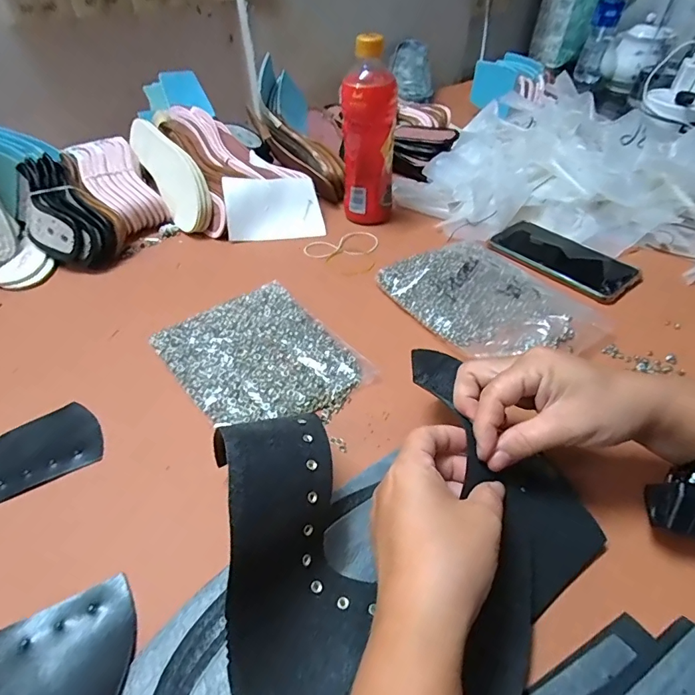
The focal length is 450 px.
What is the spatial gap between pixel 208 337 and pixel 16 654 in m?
0.257

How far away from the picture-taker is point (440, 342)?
433 mm

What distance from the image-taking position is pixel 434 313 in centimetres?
45.6

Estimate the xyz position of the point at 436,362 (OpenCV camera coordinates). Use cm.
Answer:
(7.2, 1.2, 36.1)

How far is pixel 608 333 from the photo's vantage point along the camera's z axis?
1.417ft

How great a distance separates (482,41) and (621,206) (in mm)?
750

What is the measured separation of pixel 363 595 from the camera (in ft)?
0.823

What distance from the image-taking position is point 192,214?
0.581 metres

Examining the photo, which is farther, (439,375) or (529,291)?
(529,291)

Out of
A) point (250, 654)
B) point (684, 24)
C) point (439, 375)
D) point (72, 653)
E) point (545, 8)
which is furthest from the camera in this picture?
point (545, 8)

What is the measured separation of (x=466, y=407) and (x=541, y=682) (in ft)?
0.501

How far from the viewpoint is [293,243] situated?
576 millimetres

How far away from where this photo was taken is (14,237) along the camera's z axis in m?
0.544

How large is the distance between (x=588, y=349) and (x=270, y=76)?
57.2cm

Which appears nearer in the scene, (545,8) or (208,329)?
(208,329)

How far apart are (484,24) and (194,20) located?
0.647 meters

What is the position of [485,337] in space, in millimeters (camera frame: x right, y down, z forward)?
(136, -9, 440)

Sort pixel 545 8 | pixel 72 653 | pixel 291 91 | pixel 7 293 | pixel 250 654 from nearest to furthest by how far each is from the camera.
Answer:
pixel 250 654 < pixel 72 653 < pixel 7 293 < pixel 291 91 < pixel 545 8

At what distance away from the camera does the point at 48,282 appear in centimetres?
52.1

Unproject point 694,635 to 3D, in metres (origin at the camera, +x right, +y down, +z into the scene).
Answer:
(0.188, 0.156, 0.242)

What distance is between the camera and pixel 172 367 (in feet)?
1.352

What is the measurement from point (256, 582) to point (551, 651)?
168mm
